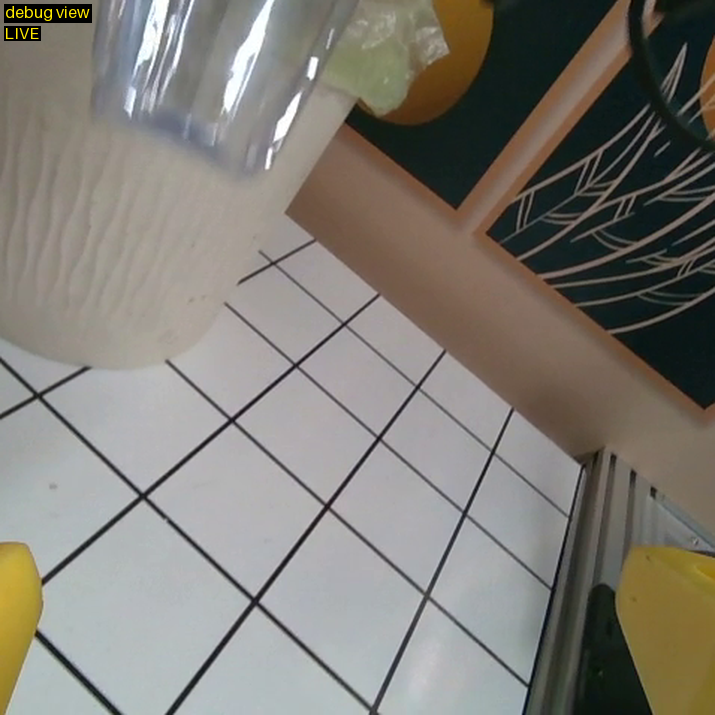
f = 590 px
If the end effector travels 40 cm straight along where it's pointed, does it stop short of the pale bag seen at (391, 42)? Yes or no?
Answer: No
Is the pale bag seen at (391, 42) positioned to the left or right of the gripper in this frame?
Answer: Right
